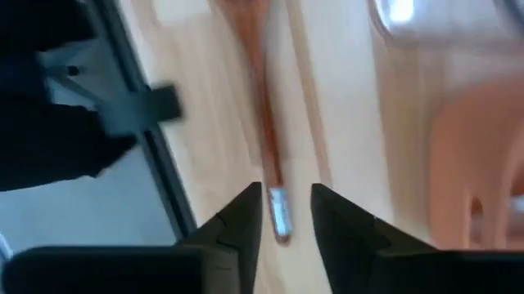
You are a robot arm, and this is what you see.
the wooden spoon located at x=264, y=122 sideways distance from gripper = left 0.9 cm
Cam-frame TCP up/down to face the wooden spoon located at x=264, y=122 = up
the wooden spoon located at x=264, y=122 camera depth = 17.4 cm
